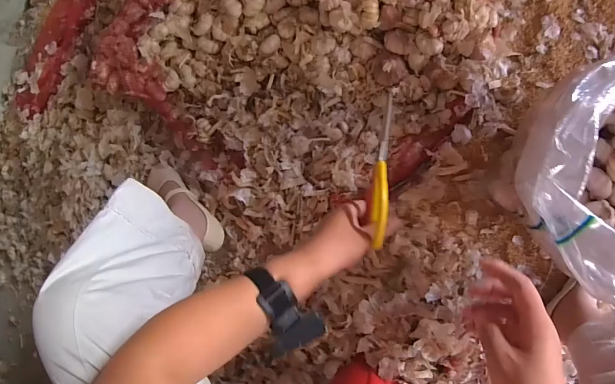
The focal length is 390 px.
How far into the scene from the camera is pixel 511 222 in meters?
0.626

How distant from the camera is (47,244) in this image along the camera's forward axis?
0.957 m

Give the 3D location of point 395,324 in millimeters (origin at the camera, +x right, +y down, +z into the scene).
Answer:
(150, 235, 635)

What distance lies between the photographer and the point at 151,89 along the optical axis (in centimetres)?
77.2

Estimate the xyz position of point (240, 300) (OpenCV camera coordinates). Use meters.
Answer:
(-0.067, 0.106, 0.366)

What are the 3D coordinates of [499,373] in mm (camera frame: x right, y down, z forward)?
(136, 136, 234)

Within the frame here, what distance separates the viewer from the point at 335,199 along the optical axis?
69.9 cm

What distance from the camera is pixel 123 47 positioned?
28.44 inches

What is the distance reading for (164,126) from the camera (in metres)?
0.864

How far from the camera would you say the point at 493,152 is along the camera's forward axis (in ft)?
2.029

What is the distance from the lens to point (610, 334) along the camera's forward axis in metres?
0.357

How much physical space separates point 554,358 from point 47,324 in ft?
1.586

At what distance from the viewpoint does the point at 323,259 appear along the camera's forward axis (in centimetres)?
40.0
